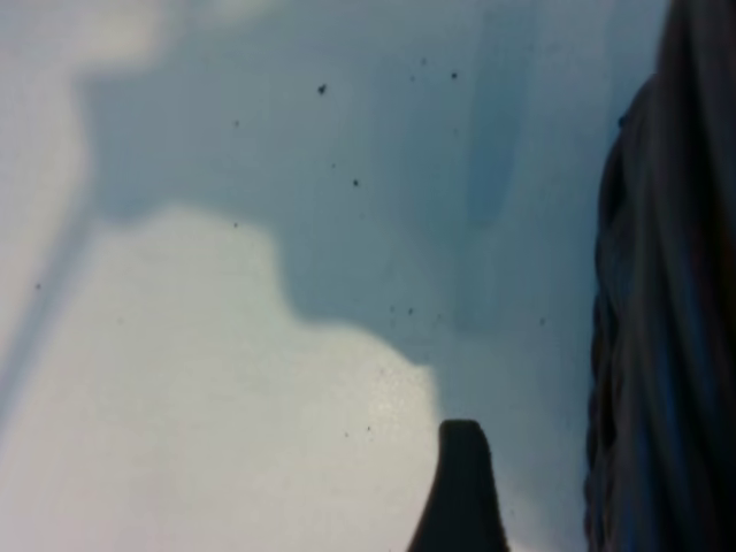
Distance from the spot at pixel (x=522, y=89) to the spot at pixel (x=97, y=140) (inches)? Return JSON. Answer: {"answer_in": 3.5}
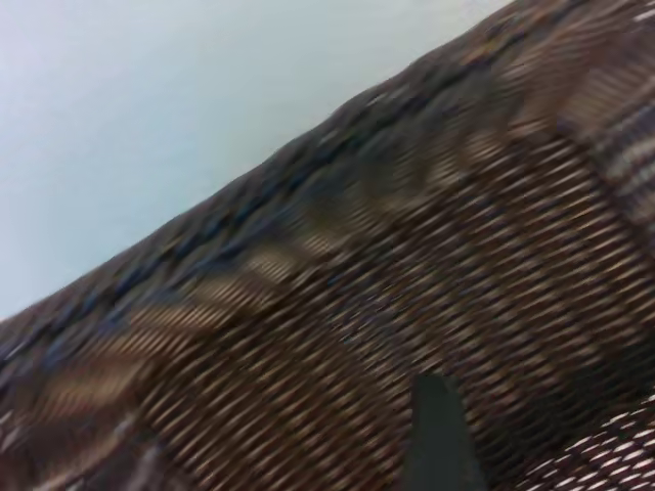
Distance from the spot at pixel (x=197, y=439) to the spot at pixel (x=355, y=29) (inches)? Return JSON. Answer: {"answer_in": 8.1}
